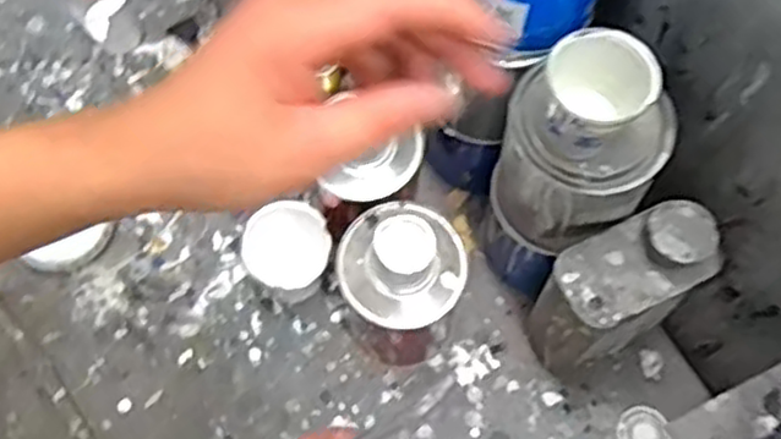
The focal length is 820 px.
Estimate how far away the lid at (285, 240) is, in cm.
71.0
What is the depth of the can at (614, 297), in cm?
64.6
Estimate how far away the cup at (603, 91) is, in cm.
51.0
